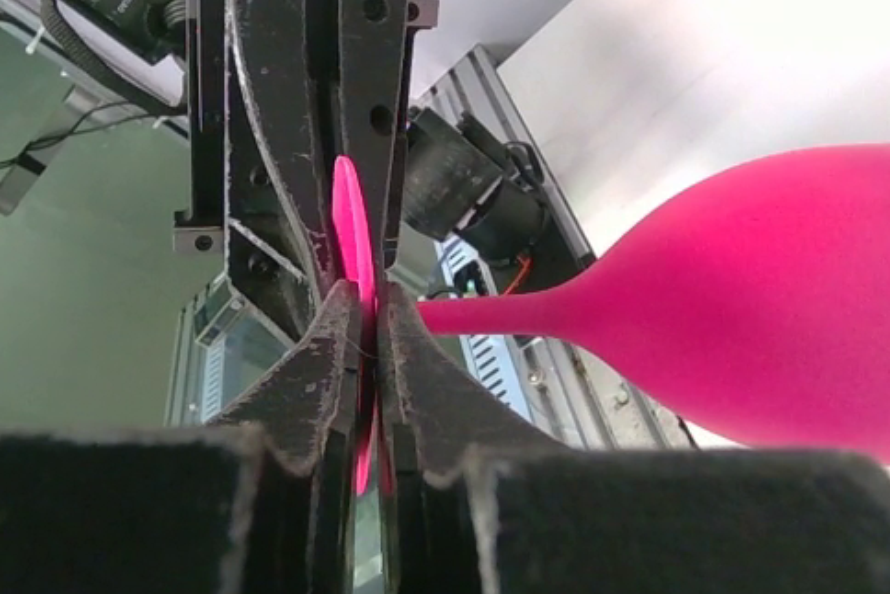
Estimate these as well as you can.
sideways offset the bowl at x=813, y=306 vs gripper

92 millimeters to the right

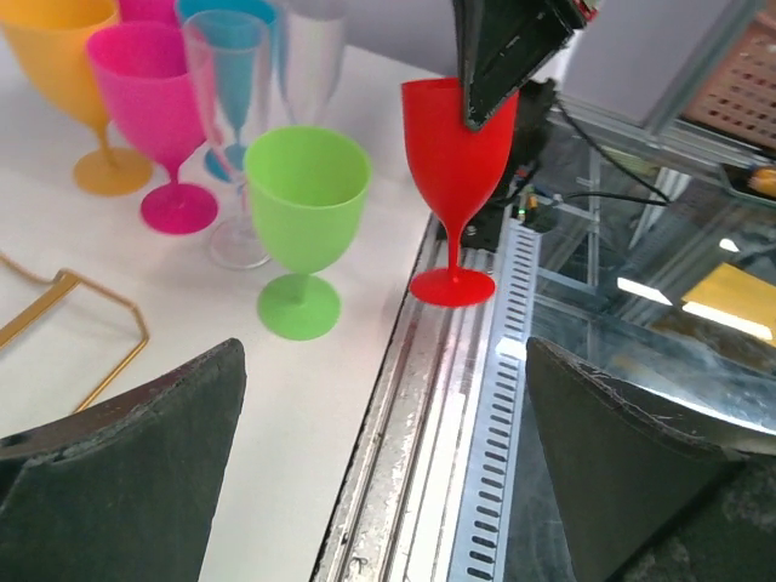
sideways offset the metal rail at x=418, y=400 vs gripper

26 millimeters to the right

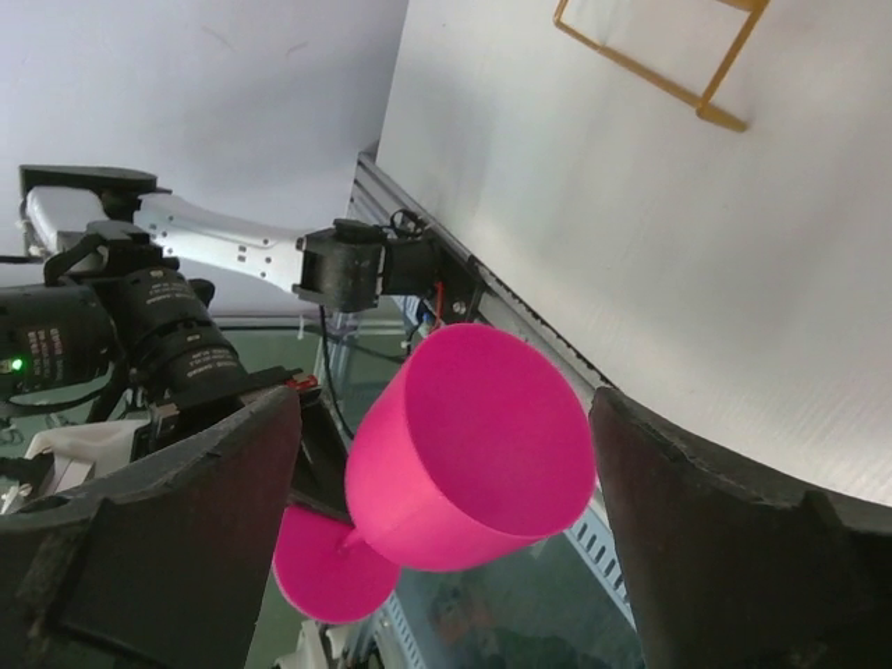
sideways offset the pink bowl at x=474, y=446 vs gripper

10 millimeters to the right

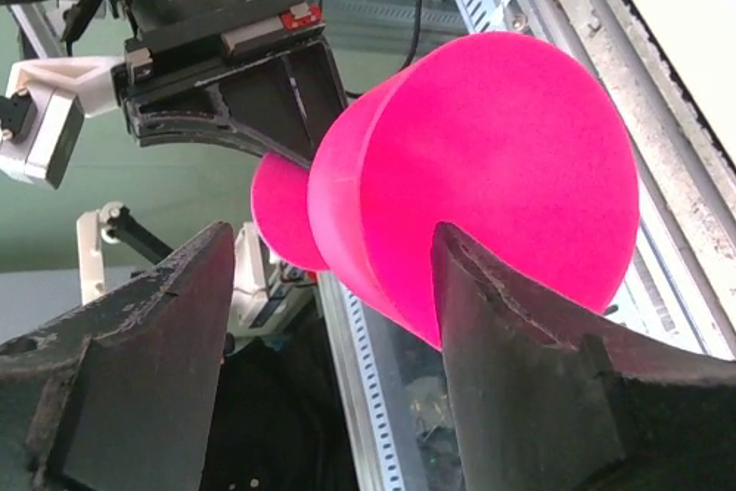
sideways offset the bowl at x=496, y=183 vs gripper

47 millimeters to the right

